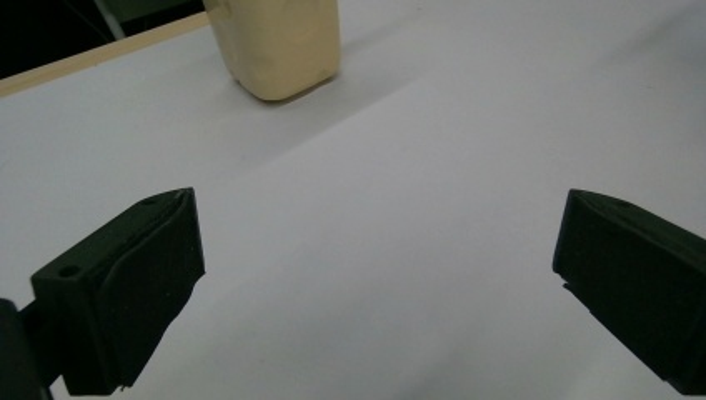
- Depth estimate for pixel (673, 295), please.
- 6.3 cm.
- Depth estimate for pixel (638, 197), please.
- 20.8 cm.
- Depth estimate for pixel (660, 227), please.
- 7.1 cm.
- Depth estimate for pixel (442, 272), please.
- 18.3 cm.
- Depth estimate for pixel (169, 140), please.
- 25.9 cm.
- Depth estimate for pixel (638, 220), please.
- 7.3 cm.
